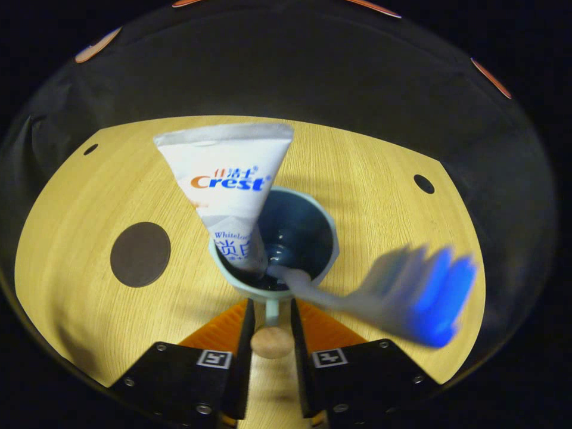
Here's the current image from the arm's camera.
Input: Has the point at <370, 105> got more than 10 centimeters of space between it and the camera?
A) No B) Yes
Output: B) Yes
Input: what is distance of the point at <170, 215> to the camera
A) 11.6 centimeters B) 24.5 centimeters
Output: B) 24.5 centimeters
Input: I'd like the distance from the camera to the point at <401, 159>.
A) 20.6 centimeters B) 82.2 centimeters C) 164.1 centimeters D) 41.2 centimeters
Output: D) 41.2 centimeters
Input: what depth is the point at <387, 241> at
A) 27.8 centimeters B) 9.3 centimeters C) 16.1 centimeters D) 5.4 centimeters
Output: A) 27.8 centimeters
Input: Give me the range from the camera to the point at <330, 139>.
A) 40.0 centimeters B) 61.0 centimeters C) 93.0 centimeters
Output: A) 40.0 centimeters
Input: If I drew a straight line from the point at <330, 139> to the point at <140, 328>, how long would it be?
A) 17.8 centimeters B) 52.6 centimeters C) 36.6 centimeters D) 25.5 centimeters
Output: B) 52.6 centimeters
